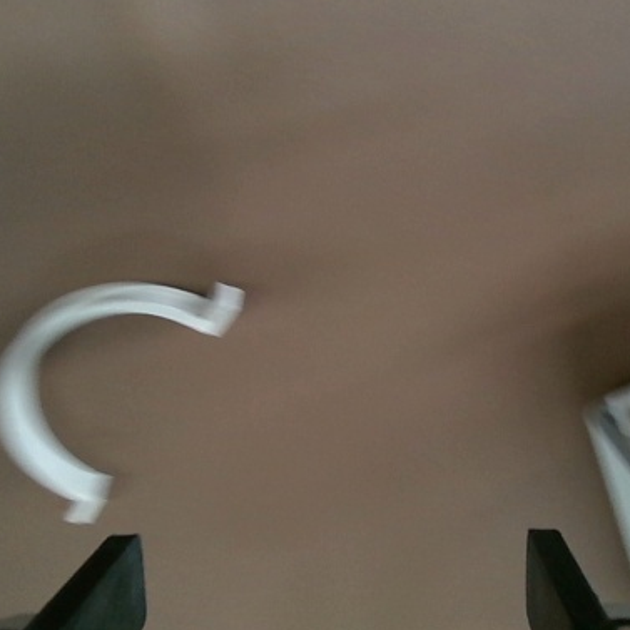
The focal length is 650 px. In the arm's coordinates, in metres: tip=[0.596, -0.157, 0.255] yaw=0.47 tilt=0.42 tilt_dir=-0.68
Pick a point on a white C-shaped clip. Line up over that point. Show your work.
White C-shaped clip: at (17, 390)
Spot straight below the gripper: (281, 211)
Gap right in the picture ≈ -0.176 m
Gap up in the picture ≈ -0.100 m
Picture right, in the arm's axes = (cos(yaw), sin(yaw)) = (cos(0.47), sin(0.47)) = (0.892, 0.453)
Picture up, in the arm's axes = (-sin(yaw), cos(yaw)) = (-0.453, 0.892)
Move = gap right * picture right + gap up * picture up = -0.176 * (0.892, 0.453) + (-0.100) * (-0.453, 0.892) = (-0.112, -0.169) m
New position = tip + move = (0.596, -0.157) + (-0.112, -0.169) = (0.484, -0.326) m
Length of the move = sqrt((-0.112)^2 + (-0.169)^2) = 0.203 m
Already lined up (within 0.02 m)? 0.203 >= 0.02, so no
